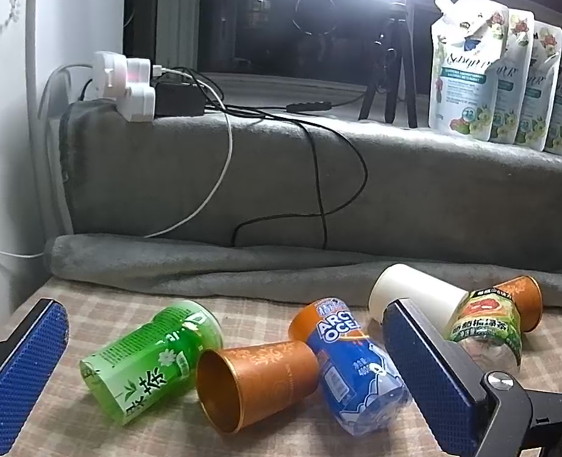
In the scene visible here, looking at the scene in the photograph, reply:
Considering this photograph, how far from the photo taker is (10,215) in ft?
1.261

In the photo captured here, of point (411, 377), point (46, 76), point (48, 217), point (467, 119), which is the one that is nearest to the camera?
point (411, 377)

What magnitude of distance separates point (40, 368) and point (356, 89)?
1.196m

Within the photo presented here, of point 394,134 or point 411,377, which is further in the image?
point 394,134

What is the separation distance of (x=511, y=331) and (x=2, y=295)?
22.17 inches

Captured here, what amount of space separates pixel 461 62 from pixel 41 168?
63.0 centimetres

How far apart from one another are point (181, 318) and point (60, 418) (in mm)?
139

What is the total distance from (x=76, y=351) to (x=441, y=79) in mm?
611

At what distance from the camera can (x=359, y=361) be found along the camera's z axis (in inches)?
11.03

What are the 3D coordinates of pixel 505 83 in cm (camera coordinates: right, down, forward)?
(36.9, -21.6, 49.3)

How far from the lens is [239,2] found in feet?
3.369

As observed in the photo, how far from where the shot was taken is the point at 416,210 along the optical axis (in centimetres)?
44.2

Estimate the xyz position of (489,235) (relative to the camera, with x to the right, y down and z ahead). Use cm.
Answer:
(28.7, 1.6, 45.8)

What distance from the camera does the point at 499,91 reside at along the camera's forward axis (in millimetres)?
499

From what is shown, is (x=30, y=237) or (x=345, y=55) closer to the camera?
(x=30, y=237)

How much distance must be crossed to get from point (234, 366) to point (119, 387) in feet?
0.280

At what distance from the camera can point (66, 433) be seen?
23.0 centimetres

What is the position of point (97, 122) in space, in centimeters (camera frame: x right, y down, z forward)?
(-21.9, -12.5, 40.0)

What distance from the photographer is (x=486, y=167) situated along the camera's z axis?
0.421 m

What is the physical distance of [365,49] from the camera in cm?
110.7

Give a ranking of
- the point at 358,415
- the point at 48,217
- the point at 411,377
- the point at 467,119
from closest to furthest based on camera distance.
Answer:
1. the point at 411,377
2. the point at 358,415
3. the point at 48,217
4. the point at 467,119

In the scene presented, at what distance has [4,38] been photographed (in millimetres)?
307

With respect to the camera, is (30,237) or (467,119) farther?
(467,119)
